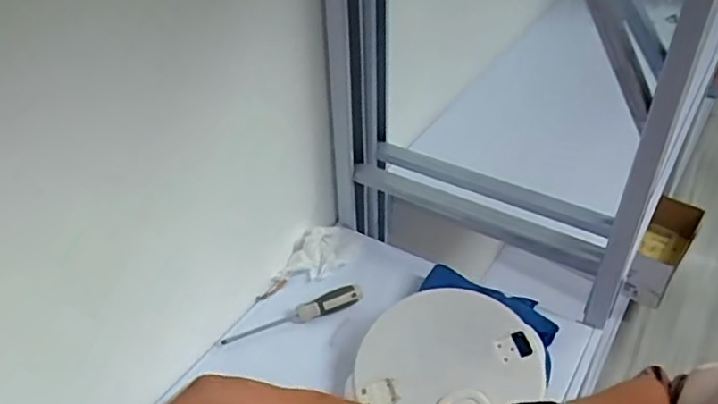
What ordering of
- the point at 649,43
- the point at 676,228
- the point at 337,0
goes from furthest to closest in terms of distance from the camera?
the point at 676,228 > the point at 337,0 > the point at 649,43

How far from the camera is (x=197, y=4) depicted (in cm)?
81.7

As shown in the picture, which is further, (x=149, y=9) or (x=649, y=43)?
(x=149, y=9)

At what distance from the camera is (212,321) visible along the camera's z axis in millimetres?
1019

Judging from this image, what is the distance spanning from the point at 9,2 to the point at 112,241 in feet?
1.183

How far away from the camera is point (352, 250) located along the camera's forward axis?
89.6cm

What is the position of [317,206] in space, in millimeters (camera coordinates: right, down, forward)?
(-66, 6, 974)

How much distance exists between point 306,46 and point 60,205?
0.433 meters

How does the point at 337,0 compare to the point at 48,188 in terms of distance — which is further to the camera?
the point at 48,188

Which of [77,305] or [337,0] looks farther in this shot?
[77,305]

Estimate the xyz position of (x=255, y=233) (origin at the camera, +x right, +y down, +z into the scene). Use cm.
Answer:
(-16.8, 5.2, 99.9)

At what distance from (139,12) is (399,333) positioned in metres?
0.550

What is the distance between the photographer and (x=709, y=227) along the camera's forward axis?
2.372 m

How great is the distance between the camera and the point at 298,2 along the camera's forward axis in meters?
0.772

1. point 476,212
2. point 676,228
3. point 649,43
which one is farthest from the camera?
point 676,228

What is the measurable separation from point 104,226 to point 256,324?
1.017ft

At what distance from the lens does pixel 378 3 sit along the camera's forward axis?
830mm

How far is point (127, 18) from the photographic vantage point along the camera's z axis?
83.5 centimetres

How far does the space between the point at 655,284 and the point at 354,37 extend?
150.9 centimetres

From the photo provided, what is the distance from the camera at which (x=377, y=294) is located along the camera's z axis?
2.890 ft

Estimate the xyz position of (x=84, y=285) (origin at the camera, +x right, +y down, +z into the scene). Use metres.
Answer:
(-0.417, 0.127, 0.928)

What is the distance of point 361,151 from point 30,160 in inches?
18.84

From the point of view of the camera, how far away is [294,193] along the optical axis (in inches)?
37.91
